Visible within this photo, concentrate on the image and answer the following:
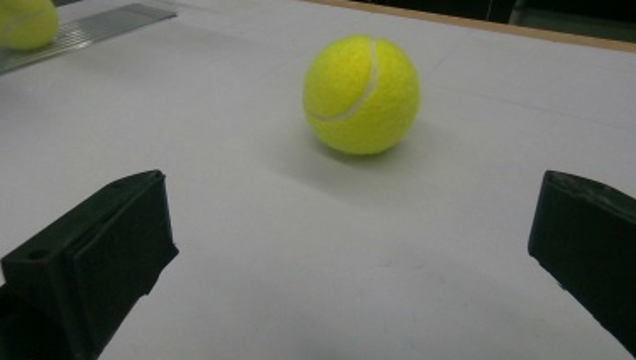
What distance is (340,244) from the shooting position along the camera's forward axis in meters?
0.172

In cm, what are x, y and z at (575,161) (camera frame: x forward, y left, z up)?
(21.6, -15.3, 1.1)

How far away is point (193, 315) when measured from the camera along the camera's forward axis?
0.482 feet

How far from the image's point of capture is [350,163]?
0.716 feet

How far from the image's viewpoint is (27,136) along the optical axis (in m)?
0.248

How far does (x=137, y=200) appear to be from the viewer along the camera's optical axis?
74mm

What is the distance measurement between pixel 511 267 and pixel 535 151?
0.098m

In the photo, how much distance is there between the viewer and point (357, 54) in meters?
0.181

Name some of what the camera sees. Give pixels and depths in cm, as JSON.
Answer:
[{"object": "tray", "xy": [88, 27], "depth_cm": 37.8}]

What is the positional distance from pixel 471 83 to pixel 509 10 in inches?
50.78

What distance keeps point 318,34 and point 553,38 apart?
250 millimetres

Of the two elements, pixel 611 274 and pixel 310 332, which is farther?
pixel 310 332

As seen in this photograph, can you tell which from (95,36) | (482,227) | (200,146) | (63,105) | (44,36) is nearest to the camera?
(482,227)

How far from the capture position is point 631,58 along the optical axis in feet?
1.059

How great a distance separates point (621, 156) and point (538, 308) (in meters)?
0.136

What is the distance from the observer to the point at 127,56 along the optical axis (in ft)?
1.153

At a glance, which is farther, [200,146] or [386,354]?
[200,146]

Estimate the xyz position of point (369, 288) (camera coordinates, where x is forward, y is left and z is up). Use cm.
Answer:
(15.5, -2.2, -4.5)
